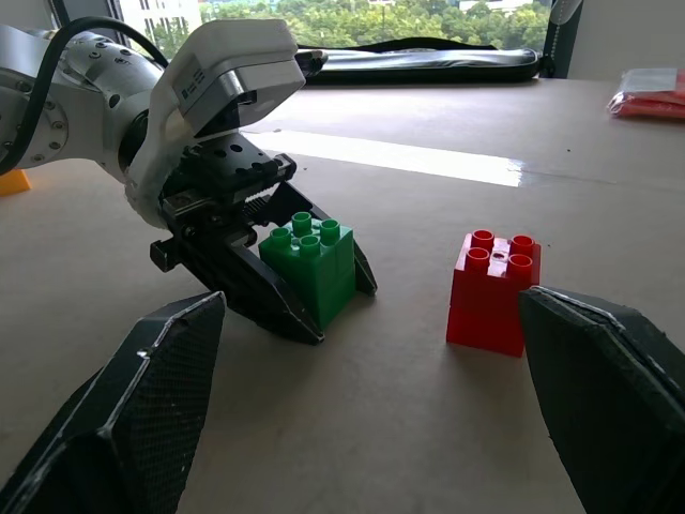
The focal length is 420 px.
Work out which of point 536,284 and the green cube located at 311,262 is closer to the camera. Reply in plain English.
The closer one is point 536,284.
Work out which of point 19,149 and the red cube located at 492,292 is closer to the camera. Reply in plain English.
The closer one is the red cube located at 492,292.
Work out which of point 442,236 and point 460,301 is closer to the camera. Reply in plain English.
The closer one is point 460,301.
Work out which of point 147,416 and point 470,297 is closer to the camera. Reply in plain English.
The closer one is point 147,416.
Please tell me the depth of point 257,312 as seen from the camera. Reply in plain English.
It's 18.6 centimetres away.
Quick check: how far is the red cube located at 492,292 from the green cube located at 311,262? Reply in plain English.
Approximately 7.3 centimetres.
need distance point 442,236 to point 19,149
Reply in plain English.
That's roughly 22.2 centimetres.
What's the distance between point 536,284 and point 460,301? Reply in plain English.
About 2.9 centimetres.
